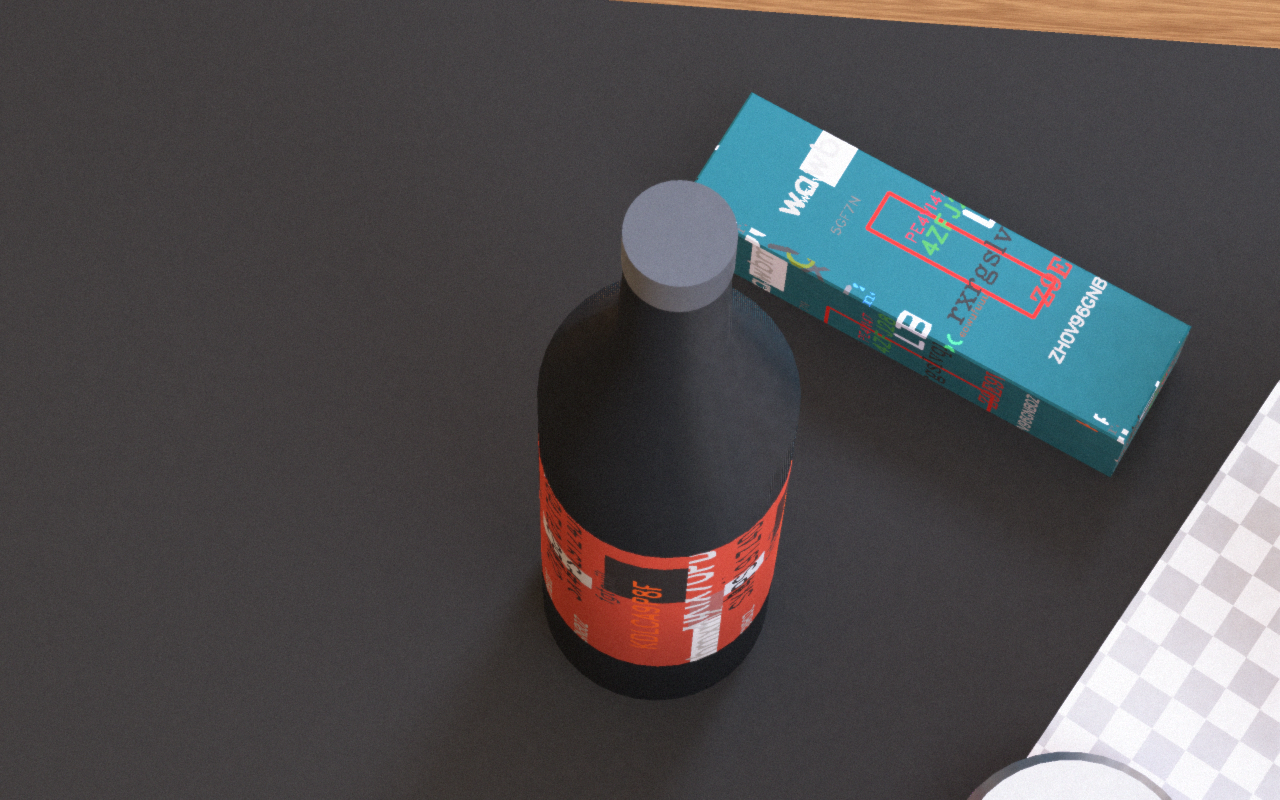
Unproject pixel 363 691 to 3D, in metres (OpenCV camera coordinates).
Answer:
(-0.092, 0.097, 1.184)

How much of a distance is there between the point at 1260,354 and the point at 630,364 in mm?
339

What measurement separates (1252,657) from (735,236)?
13.93 inches

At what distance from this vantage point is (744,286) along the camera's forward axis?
1.239 metres

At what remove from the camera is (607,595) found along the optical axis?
1091 millimetres

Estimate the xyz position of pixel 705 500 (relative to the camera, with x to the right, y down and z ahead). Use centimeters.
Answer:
(1.9, 2.8, 100.8)

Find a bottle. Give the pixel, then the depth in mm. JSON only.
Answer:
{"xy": [664, 457], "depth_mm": 993}

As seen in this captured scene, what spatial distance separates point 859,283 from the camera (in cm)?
120.3

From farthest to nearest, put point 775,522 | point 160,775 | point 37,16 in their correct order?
1. point 37,16
2. point 160,775
3. point 775,522

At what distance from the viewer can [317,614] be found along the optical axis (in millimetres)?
1193

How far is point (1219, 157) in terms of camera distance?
1.259 metres

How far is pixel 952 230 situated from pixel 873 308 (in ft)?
0.130

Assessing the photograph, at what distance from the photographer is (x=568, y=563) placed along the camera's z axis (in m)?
1.091

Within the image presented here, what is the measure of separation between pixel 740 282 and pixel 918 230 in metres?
0.068

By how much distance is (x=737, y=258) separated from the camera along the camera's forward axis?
1226 millimetres

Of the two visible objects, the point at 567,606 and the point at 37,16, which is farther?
the point at 37,16

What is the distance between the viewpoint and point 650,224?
36.14 inches

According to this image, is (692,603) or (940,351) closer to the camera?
(692,603)
